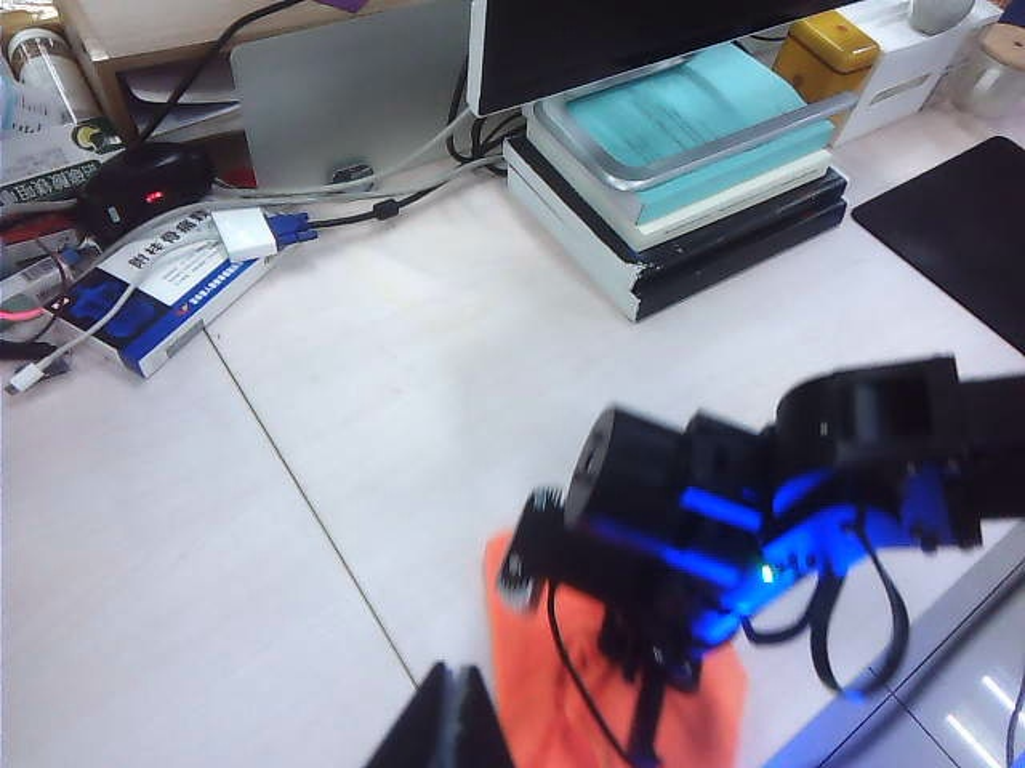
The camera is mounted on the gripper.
**Question:** what is distance of the black mouse to the camera
(in centimetres) Digits only.
**Answer:** 60.0

**Question:** How long is the black mouse (centimetres)? Digits only.
**Answer:** 11.1

